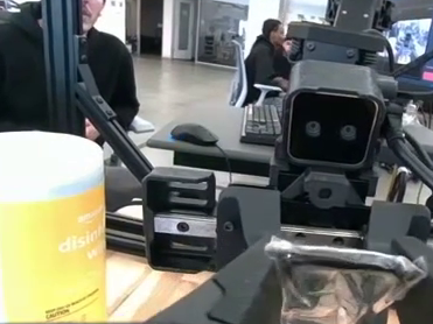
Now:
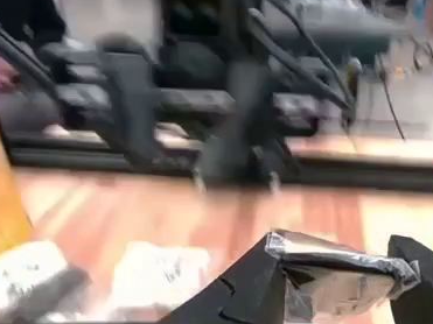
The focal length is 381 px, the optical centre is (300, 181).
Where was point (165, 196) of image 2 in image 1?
hidden
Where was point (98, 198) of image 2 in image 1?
[166, 291]
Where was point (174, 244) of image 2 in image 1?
out of view
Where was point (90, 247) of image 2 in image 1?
out of view
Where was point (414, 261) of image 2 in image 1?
on the gripper
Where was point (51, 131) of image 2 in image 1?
[126, 211]
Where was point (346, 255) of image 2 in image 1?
moved
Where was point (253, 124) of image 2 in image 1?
hidden
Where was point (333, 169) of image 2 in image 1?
hidden
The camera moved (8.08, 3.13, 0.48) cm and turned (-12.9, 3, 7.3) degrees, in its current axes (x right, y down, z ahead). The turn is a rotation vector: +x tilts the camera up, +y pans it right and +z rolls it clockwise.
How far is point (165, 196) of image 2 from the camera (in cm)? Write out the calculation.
Match in image 1: hidden, so can't triangulate
Estimated depth ≈ 52.4 cm
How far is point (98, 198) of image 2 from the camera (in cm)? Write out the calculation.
Match in image 1: (166, 291)
Lens distortion: small
With the camera's turn undone = (166, 291) rotated by (12.9, -3, -7.3) degrees = (159, 220)
Parallax in x = 159 - 98 = 61 px
Pixels from centre = 159 - 300 = -141 px
Depth = (focal length × move right - pixels from centre × move ahead) / parallax = (381 × 8.08 - (-141) × 0.48) / 61 = (3078.48 - (-67.68)) / 61 = 3146.16 / 61 = 51.6 cm
